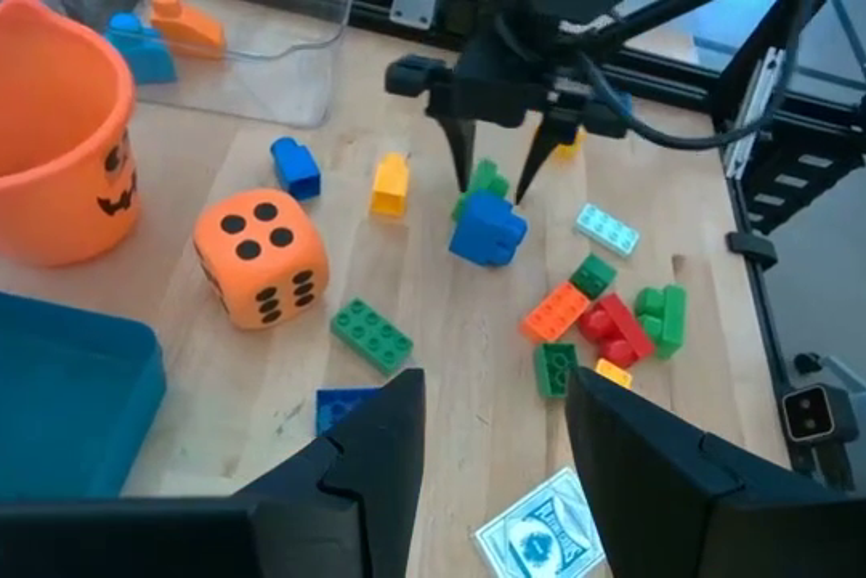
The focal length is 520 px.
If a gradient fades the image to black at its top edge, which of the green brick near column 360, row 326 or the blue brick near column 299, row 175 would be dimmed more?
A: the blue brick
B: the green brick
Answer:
A
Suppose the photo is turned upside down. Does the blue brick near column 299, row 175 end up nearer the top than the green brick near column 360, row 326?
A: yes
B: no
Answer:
B
